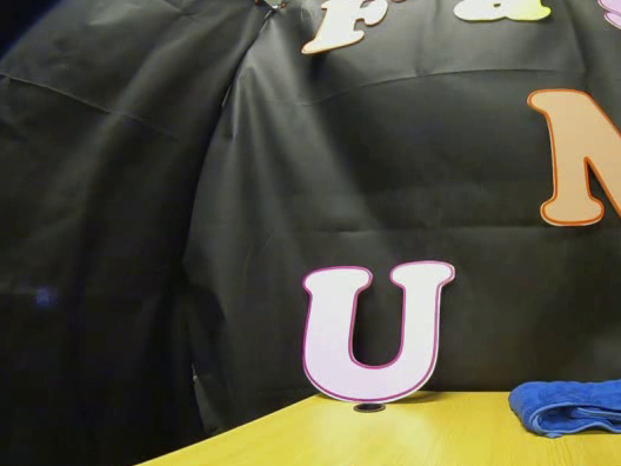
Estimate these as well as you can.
Estimate how far from the lens the spot at <271, 453> is. -> About 34 cm.
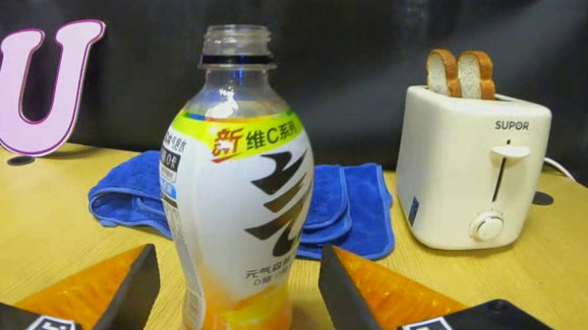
Estimate how far from the lens the folded blue towel located at <354, 212> is. -> About 35 cm.
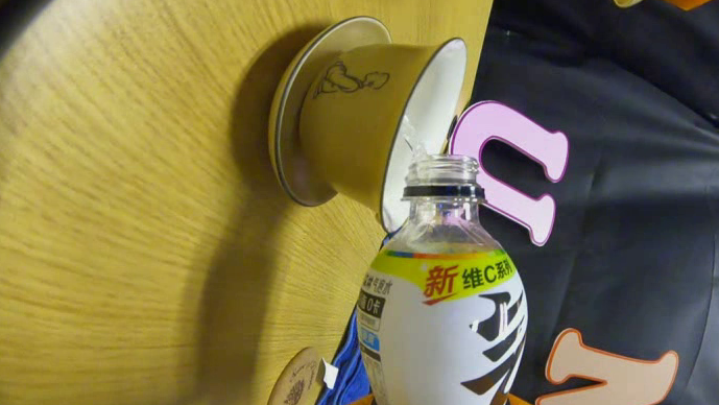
Estimate how far from the lens the spot at <533, 339> is. -> About 52 cm.
